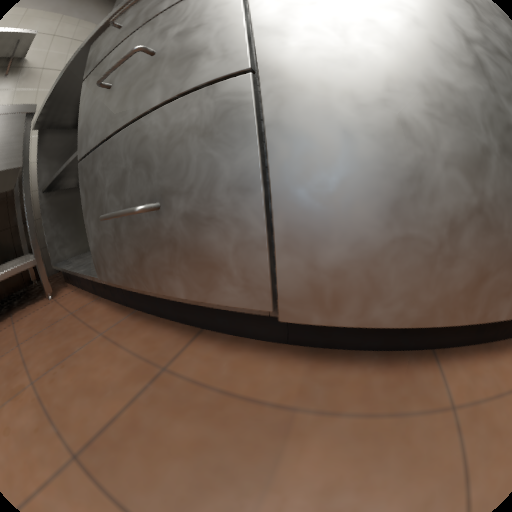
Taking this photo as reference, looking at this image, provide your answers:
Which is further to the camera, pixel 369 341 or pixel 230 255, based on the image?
pixel 369 341

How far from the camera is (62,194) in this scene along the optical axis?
758 millimetres

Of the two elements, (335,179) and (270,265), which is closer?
(335,179)

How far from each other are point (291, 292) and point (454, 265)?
0.219 metres

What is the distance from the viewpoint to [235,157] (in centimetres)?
23.6

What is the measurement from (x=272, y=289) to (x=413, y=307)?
0.631ft

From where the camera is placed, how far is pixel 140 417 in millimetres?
217

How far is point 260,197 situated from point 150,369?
1.181ft

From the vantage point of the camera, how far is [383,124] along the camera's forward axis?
16.4cm

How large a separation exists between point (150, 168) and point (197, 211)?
11.8cm

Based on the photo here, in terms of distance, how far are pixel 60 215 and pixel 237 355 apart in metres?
1.163

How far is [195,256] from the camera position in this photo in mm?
303

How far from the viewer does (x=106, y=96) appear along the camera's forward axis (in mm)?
277

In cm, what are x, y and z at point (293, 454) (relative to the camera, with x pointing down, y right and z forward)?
(23.9, 4.5, 16.9)

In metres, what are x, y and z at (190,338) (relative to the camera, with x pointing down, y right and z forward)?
(0.180, -0.143, 0.419)

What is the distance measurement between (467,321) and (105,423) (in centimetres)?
56.0

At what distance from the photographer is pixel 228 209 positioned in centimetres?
26.1

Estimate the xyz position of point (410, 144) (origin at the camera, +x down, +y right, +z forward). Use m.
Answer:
(-0.120, 0.166, 0.160)

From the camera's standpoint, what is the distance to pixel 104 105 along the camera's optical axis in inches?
11.22

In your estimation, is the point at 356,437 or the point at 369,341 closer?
the point at 356,437

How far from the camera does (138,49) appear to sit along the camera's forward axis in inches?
7.32
